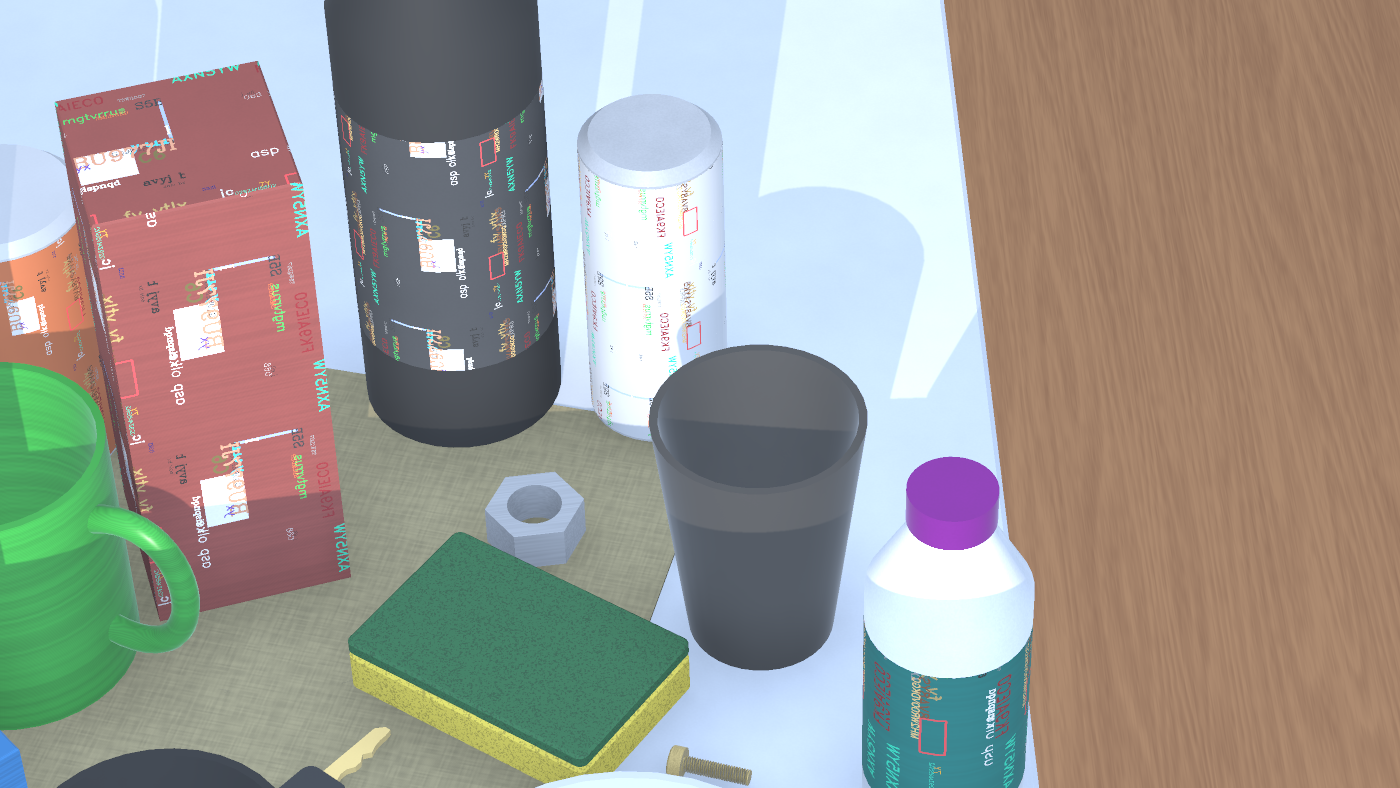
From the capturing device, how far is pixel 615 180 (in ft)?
4.339

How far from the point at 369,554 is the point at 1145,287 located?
1.393m

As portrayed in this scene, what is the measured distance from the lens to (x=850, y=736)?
4.267 feet

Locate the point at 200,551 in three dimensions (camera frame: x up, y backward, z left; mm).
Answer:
(-57, -1329, 180)

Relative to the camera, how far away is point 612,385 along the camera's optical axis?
1.394m

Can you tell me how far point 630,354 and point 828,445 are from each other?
0.103 metres

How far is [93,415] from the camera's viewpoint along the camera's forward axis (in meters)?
1.286

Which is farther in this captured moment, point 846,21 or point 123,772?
point 846,21

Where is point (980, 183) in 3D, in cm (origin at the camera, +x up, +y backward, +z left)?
(15.9, -277.3, -21.1)

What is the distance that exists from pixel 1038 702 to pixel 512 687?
1.141 m

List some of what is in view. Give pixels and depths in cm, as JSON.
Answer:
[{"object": "bottle", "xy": [947, 640], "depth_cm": 119.2}, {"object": "box", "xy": [209, 329], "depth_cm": 126.2}]

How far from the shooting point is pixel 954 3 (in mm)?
2938

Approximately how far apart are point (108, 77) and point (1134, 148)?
134.7 centimetres

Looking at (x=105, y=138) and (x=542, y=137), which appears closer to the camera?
(x=105, y=138)

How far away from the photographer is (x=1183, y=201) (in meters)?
2.752

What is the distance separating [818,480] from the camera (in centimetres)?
125.3

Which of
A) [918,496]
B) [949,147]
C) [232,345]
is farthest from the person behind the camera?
[949,147]

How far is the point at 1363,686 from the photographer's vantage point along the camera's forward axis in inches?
94.10
